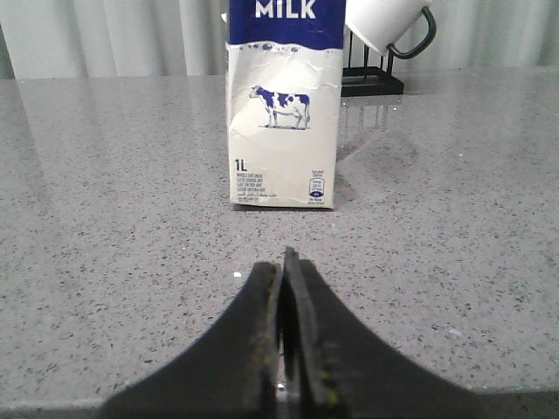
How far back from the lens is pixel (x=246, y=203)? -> Approximately 30.1 centimetres.
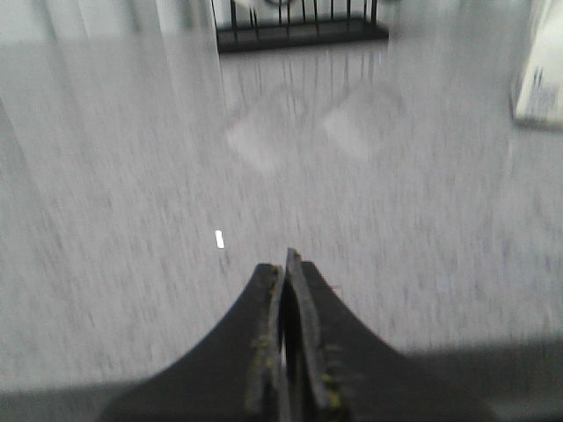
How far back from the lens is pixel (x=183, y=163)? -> Approximately 31.0 centimetres.
